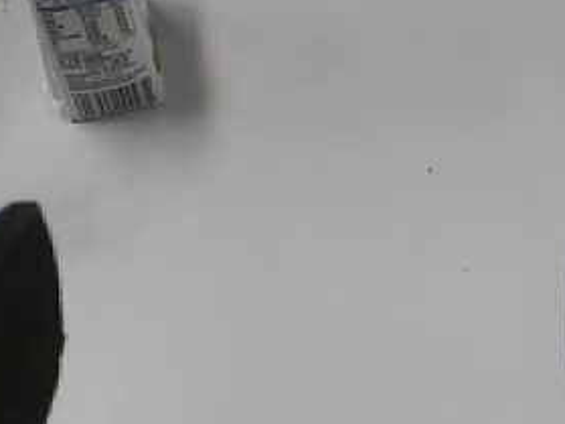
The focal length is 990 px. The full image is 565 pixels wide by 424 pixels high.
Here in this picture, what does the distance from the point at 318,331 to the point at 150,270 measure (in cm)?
6.5

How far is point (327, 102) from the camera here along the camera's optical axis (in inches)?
15.63

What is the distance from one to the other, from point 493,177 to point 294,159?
0.250 feet

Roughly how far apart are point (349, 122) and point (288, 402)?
0.369ft

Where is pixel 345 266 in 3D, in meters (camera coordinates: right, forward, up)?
(0.023, 0.361, -0.019)

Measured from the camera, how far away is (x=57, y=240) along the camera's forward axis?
37.3cm

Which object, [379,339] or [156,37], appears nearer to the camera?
[379,339]

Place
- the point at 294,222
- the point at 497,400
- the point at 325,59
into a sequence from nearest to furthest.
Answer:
the point at 497,400 < the point at 294,222 < the point at 325,59

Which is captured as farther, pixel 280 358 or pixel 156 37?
pixel 156 37

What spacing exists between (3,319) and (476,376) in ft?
0.841

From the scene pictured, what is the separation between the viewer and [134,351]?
351 millimetres

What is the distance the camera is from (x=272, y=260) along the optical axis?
364mm

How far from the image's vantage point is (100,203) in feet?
1.246

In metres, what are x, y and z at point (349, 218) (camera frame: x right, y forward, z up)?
(0.025, 0.370, -0.002)

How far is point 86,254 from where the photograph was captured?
0.370 m

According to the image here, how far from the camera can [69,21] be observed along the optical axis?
34.2 cm

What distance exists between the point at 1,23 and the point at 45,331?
33.4cm

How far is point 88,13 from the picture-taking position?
34.0cm

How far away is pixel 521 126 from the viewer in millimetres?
386

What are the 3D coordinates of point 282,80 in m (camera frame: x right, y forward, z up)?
(0.000, 0.403, 0.053)

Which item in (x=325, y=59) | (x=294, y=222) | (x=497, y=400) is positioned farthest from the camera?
(x=325, y=59)

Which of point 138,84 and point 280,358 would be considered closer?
point 280,358

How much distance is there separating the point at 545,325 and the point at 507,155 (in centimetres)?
6.9
